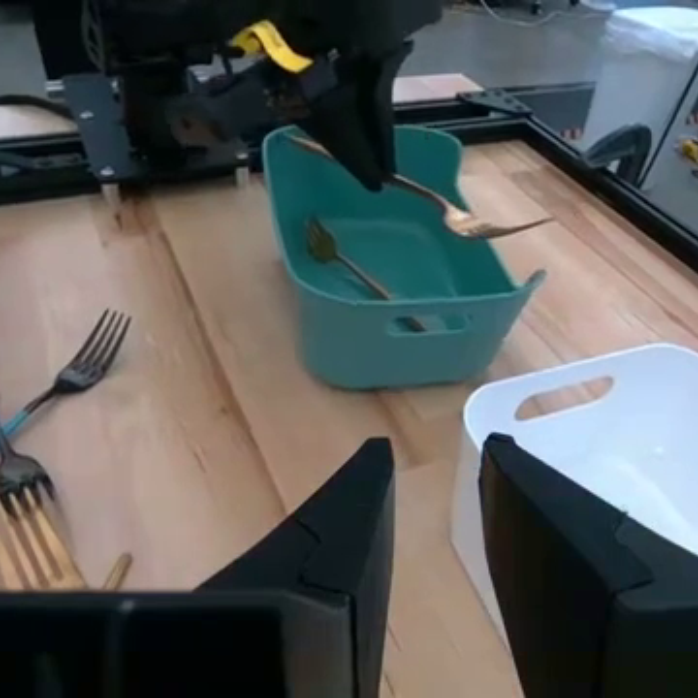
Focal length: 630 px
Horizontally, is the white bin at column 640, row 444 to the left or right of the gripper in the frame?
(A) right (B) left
A
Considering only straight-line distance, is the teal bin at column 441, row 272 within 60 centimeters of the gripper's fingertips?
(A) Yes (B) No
A
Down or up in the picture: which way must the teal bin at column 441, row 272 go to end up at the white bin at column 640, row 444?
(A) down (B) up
A
